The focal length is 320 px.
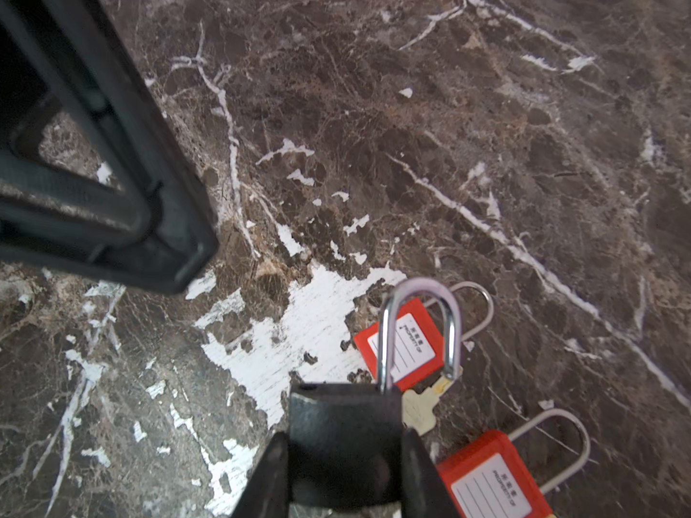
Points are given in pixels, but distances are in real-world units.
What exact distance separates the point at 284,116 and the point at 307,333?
166 millimetres

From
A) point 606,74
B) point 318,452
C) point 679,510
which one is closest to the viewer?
point 318,452

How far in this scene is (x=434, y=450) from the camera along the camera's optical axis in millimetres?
186

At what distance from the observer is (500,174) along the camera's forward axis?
0.240m

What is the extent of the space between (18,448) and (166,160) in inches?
9.91

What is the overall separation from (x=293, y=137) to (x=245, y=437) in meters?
0.203

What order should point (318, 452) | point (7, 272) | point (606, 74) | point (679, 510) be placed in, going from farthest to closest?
1. point (606, 74)
2. point (7, 272)
3. point (679, 510)
4. point (318, 452)

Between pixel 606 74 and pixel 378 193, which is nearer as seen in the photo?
pixel 378 193

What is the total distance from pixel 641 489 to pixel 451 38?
322 millimetres

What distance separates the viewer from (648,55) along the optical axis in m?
0.268

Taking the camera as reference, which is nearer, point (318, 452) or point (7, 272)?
point (318, 452)

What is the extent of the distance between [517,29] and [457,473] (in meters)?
0.324

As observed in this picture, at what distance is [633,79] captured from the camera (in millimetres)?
261

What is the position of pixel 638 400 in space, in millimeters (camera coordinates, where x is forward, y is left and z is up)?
(189, -172, -77)

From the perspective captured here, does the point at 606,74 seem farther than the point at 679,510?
Yes

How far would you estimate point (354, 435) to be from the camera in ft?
0.279

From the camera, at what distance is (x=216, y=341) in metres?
0.211

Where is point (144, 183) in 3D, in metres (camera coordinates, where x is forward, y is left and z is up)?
(0.060, 0.037, 0.013)

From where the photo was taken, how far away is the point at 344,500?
0.084 meters

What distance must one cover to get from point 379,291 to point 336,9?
0.252m

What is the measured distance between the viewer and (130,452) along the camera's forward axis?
0.192 metres

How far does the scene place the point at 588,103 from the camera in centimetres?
25.6

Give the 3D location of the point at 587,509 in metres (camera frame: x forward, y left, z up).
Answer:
(0.174, -0.131, -0.127)
